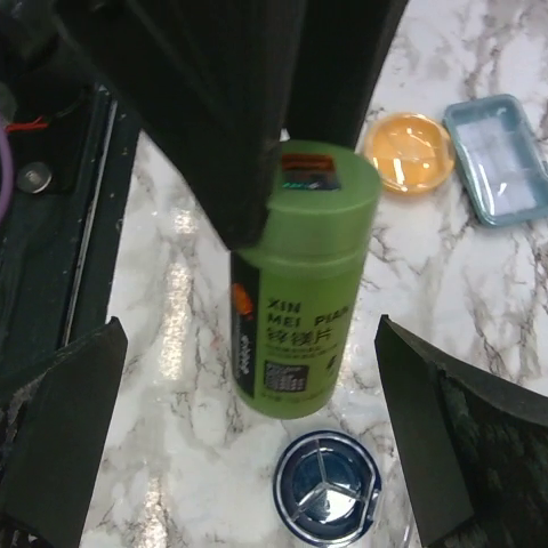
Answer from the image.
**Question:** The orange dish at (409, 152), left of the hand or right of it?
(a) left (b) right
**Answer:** b

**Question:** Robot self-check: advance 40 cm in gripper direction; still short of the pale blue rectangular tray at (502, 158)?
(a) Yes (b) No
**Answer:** b

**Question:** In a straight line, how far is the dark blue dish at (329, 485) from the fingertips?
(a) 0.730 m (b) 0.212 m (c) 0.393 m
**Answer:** b

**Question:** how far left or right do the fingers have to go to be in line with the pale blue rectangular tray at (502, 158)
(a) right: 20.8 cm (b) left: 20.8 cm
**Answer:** a

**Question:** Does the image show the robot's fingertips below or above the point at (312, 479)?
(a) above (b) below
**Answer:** a

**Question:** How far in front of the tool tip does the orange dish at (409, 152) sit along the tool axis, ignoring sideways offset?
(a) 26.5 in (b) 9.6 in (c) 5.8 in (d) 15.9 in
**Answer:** b

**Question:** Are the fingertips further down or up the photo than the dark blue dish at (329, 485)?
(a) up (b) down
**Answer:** a

